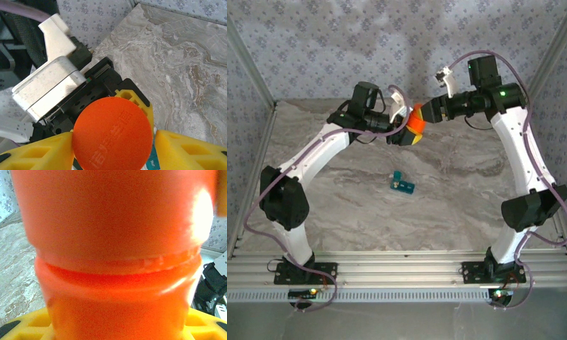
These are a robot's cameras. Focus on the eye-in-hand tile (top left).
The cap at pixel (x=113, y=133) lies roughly 1.3 cm from the fingertips.
